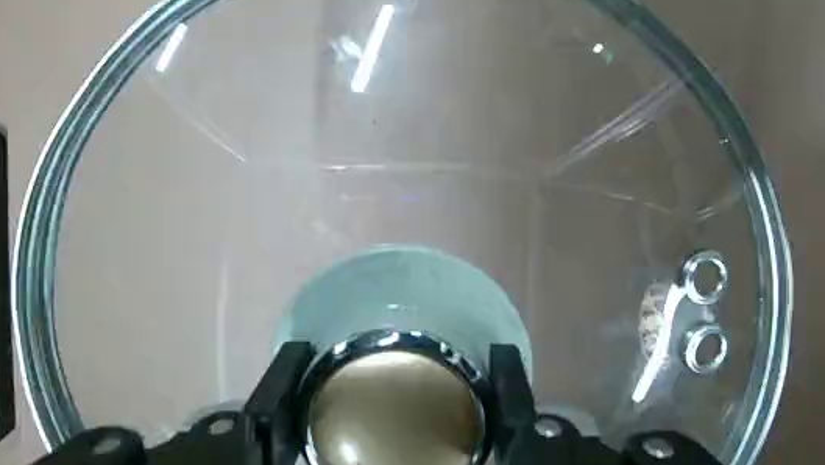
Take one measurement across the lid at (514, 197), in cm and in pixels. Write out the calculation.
True size ≈ 23.6 cm
Edge pixels: (34, 178), (777, 208)
Apparent size = sqrt((777 - 34)^2 + (208 - 178)^2) = 744 px
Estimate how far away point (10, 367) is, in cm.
42.7
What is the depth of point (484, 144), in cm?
38.0
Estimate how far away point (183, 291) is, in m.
0.370
